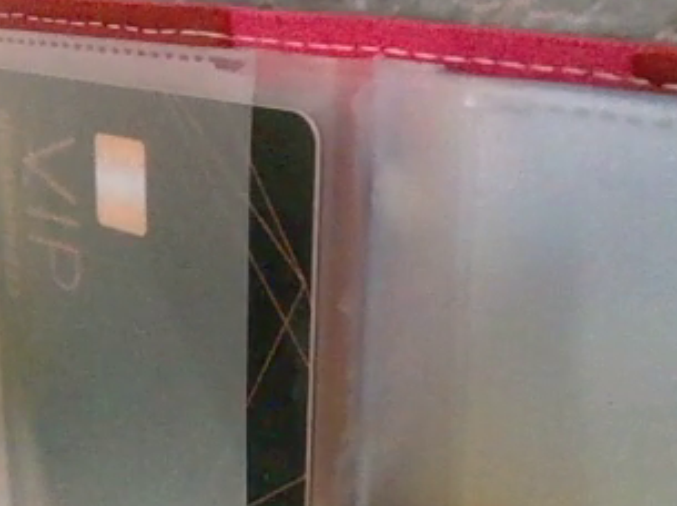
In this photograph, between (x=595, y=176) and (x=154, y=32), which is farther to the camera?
(x=154, y=32)

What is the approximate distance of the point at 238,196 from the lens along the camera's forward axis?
9.8 cm

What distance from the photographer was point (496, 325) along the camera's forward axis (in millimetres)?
82

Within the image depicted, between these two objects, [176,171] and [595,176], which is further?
[176,171]

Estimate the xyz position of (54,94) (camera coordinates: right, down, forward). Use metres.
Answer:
(-0.036, -0.020, 0.112)

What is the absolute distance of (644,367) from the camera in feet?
0.245

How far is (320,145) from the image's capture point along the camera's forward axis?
0.090 meters

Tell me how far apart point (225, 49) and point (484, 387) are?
1.78 inches

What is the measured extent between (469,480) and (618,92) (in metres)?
0.041

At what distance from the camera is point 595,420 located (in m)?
0.078

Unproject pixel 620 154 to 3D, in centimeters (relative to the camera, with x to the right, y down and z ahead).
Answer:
(2.4, -0.8, 7.2)

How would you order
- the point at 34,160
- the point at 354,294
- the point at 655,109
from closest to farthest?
1. the point at 655,109
2. the point at 354,294
3. the point at 34,160

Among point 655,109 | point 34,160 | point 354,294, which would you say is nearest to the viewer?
point 655,109

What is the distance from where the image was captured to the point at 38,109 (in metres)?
0.115

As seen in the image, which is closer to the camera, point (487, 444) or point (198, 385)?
point (487, 444)

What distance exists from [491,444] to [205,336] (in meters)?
0.038

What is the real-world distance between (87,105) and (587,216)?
2.55 inches

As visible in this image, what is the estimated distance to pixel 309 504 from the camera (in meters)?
0.102

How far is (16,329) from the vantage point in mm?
129

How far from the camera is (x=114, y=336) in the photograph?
0.116 m

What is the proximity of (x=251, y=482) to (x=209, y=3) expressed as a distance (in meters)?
0.057

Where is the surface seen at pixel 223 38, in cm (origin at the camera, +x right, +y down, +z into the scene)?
(-1.2, -2.3, 9.4)

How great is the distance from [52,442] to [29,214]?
3.5 cm
